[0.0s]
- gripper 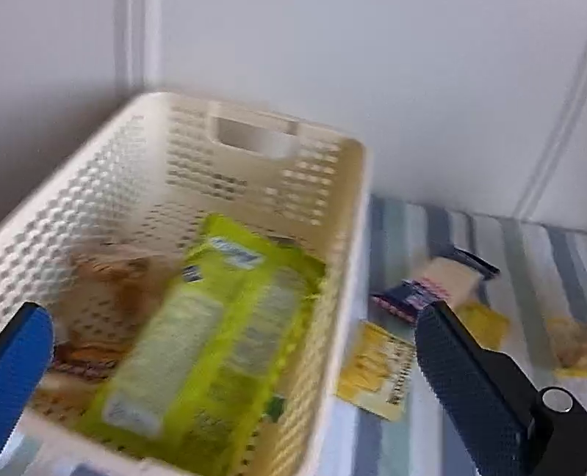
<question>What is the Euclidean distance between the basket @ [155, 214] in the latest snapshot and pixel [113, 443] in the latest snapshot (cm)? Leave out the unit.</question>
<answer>23.6</answer>
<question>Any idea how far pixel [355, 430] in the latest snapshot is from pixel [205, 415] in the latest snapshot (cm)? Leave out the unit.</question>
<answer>12.4</answer>
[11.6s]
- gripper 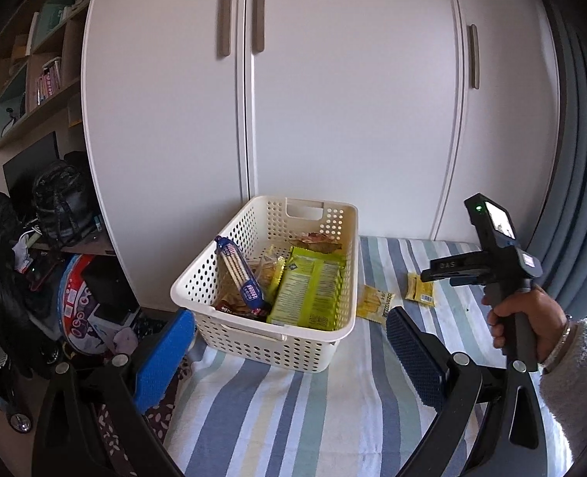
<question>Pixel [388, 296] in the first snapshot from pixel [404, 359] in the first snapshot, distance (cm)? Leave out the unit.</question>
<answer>5.3</answer>
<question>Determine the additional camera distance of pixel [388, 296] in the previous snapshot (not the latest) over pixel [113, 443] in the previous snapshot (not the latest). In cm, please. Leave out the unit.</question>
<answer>16.3</answer>
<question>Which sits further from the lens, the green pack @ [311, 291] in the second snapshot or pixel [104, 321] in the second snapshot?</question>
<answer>pixel [104, 321] in the second snapshot</answer>
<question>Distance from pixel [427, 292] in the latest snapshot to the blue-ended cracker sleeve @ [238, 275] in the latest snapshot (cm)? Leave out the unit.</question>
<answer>30.6</answer>
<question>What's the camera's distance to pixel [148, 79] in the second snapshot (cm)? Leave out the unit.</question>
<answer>34.0</answer>
